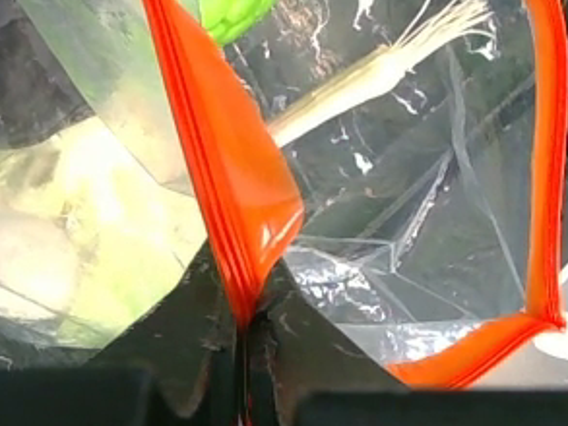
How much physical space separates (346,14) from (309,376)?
31.9 cm

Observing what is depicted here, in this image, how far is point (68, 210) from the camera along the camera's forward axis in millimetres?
225

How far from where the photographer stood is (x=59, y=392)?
0.035 m

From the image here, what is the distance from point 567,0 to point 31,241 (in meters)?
0.369

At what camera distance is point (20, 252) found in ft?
0.731

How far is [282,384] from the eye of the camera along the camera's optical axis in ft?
0.252

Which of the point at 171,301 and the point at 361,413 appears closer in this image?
the point at 361,413

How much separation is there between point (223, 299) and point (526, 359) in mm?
458

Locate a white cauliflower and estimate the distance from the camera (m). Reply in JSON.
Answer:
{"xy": [63, 233], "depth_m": 0.226}

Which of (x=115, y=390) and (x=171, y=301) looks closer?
(x=115, y=390)

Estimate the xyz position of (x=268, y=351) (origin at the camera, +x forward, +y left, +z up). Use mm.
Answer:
(88, 2, -16)

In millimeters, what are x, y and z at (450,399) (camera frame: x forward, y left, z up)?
(35, -7, -8)

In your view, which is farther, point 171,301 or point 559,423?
point 171,301

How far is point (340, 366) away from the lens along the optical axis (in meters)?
0.083

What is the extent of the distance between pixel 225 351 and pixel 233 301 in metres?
0.015

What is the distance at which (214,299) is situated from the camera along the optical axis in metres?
0.103

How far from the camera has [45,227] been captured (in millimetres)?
224

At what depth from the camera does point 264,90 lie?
0.361 meters
